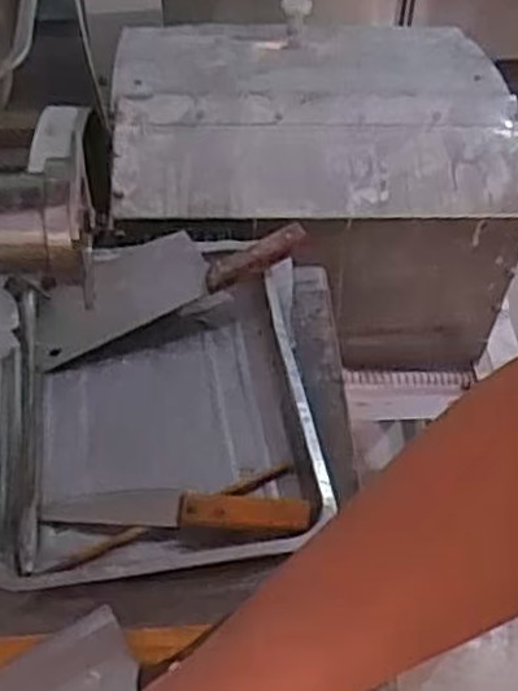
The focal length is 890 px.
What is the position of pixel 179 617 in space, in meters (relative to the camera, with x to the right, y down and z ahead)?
(-0.063, 0.216, 0.702)

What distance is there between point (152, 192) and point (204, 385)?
303mm

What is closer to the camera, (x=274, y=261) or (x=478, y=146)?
(x=274, y=261)

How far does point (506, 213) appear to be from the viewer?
111.6 centimetres

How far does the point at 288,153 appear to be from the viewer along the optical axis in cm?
112.8

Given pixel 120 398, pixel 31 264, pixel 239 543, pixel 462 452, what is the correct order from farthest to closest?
pixel 120 398
pixel 239 543
pixel 31 264
pixel 462 452

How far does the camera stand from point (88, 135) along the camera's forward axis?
4.372ft

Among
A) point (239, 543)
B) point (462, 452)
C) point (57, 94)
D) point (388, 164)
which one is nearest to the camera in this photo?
point (462, 452)

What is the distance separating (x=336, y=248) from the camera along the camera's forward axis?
3.866 ft

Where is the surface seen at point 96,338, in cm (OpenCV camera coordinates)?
(-16.7, -0.7, 91.9)

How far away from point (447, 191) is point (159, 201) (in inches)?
14.11

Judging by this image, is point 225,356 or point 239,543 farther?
point 225,356

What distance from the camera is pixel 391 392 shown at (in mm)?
1308

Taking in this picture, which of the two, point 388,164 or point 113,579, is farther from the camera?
point 388,164

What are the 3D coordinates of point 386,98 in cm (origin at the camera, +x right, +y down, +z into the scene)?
(16.9, -32.8, 118.6)

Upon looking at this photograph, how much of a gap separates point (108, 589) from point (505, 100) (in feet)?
2.826

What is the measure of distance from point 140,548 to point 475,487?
1.429ft

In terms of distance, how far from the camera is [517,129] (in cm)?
117.7

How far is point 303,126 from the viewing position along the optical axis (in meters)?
1.154

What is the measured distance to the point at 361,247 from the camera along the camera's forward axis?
1177mm

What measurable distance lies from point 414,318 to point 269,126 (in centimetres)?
36.4

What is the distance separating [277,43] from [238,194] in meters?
0.382

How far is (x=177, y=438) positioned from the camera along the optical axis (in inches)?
33.34
